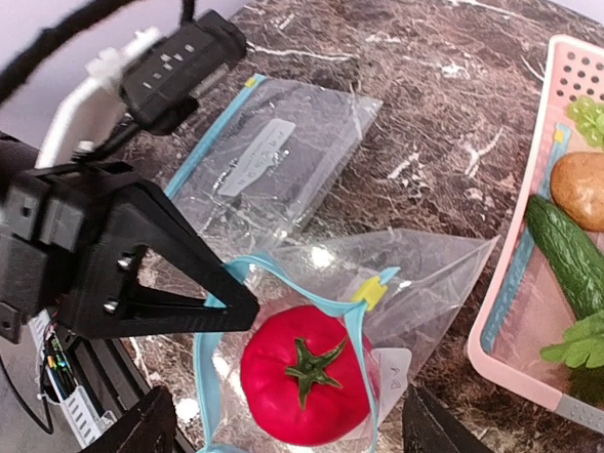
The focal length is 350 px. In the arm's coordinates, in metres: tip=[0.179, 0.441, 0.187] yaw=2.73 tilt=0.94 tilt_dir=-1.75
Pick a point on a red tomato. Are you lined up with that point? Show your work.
Red tomato: at (308, 399)
Spot straight below the gripper: (338, 400)
Gap right in the picture ≈ -0.013 m
Gap up in the picture ≈ 0.001 m
Picture right, in the arm's axes = (cos(yaw), sin(yaw)) = (cos(2.73), sin(2.73)) = (-0.916, 0.400)
Picture up, in the arm's axes = (-sin(yaw), cos(yaw)) = (-0.400, -0.916)
Move = gap right × picture right + gap up × picture up = -0.013 × (-0.916, 0.400) + 0.001 × (-0.400, -0.916) = (0.012, -0.006) m
New position = tip + move = (0.179, 0.441) + (0.012, -0.006) = (0.191, 0.435) m
Length of the move = √(0.012² + (-0.006)²) = 0.013 m
Lined up (within 0.02 m)? 0.013 < 0.02, so yes
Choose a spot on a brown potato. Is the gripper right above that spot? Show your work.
Brown potato: at (588, 180)
Spot straight below the gripper: (338, 400)
Gap right in the picture ≈ 0.194 m
Gap up in the picture ≈ 0.122 m
Picture right, in the arm's axes = (cos(yaw), sin(yaw)) = (cos(2.73), sin(2.73)) = (-0.916, 0.400)
Picture up, in the arm's axes = (-sin(yaw), cos(yaw)) = (-0.400, -0.916)
Move = gap right × picture right + gap up × picture up = 0.194 × (-0.916, 0.400) + 0.122 × (-0.400, -0.916) = (-0.227, -0.034) m
New position = tip + move = (0.179, 0.441) + (-0.227, -0.034) = (-0.048, 0.407) m
Length of the move = √((-0.227)² + (-0.034)²) = 0.230 m
Lined up (within 0.02 m)? 0.230 ≥ 0.02, so no
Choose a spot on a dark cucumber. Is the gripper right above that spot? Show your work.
Dark cucumber: at (592, 288)
Spot straight below the gripper: (338, 400)
Gap right in the picture ≈ 0.177 m
Gap up in the picture ≈ 0.047 m
Picture right, in the arm's axes = (cos(yaw), sin(yaw)) = (cos(2.73), sin(2.73)) = (-0.916, 0.400)
Picture up, in the arm's axes = (-sin(yaw), cos(yaw)) = (-0.400, -0.916)
Move = gap right × picture right + gap up × picture up = 0.177 × (-0.916, 0.400) + 0.047 × (-0.400, -0.916) = (-0.181, 0.028) m
New position = tip + move = (0.179, 0.441) + (-0.181, 0.028) = (-0.002, 0.469) m
Length of the move = √((-0.181)² + 0.028²) = 0.183 m
Lined up (within 0.02 m)? 0.183 ≥ 0.02, so no
